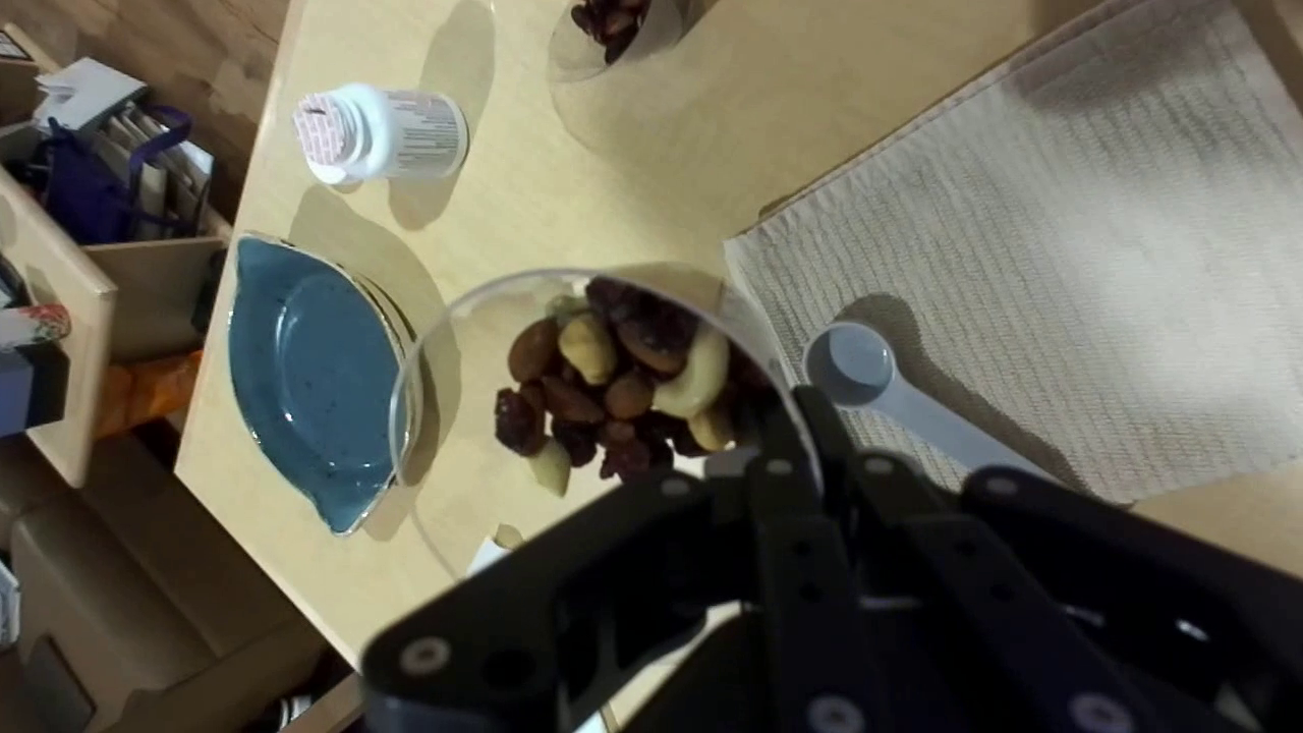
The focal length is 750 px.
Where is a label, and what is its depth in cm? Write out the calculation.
Position in the image: (428, 130)
Edge pixels: (421, 92), (429, 173)
Apparent size = sqrt((429 - 421)^2 + (173 - 92)^2) = 81 px
Physical size: about 4.4 cm
Depth = focal length * physical size / apparent size = 750 * 4.4 / 81 = 40.7 cm
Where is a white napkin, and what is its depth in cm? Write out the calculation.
Position in the image: (1065, 225)
Edge pixels: (954, 95), (1193, 483)
Apparent size = sqrt((1193 - 954)^2 + (483 - 95)^2) = 456 px
Physical size: about 19.0 cm
Depth = focal length * physical size / apparent size = 750 * 19.0 / 456 = 31.2 cm
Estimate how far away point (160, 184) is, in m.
1.489
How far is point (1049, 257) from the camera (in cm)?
31.5
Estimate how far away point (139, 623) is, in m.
1.376
